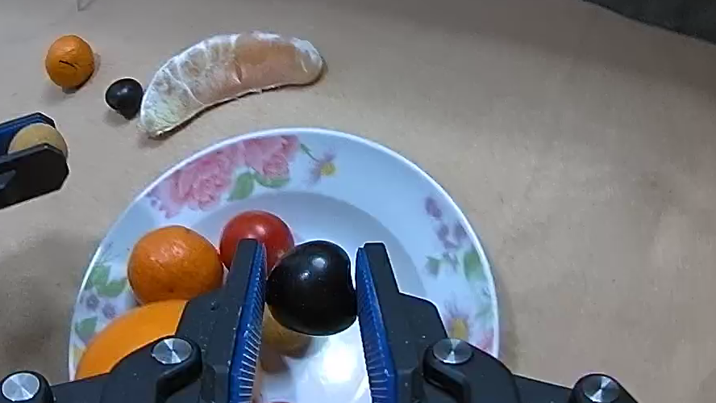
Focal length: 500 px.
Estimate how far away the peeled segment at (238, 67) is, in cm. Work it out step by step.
True size ~ 10.1 cm
Edges: (142, 101), (309, 42)
Size in pixels = sqrt((309 - 142)**2 + (101 - 42)**2) = 177 px
Distance from the camera = focal length * true size / size in pixels = 500 * 10.1 / 177 = 28.5 cm
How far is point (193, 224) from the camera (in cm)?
22.6
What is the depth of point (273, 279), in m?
0.12
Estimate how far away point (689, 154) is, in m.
0.18
